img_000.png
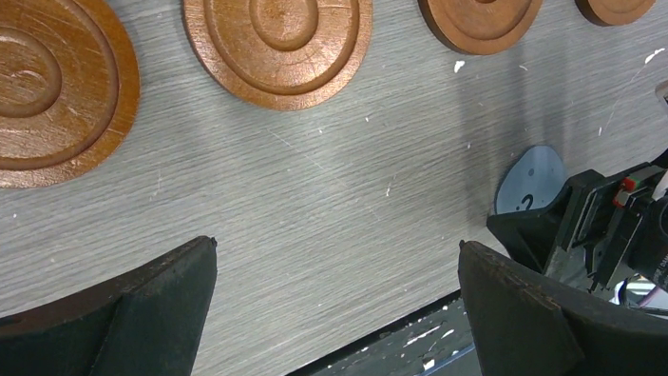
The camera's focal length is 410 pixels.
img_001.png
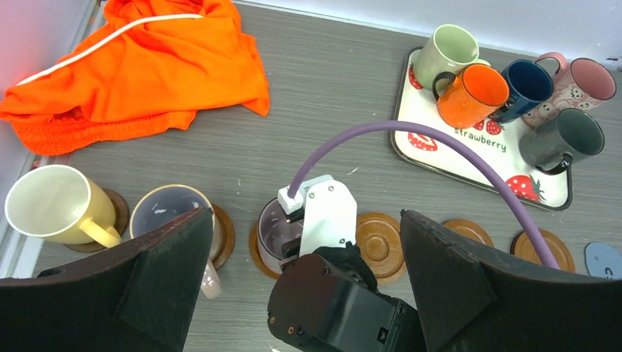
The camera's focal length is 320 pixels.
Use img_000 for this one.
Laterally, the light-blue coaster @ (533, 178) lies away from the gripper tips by 174 millimetres to the right.
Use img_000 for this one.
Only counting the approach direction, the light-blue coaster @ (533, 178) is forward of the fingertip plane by 164 millimetres.
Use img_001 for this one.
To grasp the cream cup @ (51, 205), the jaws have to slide left.
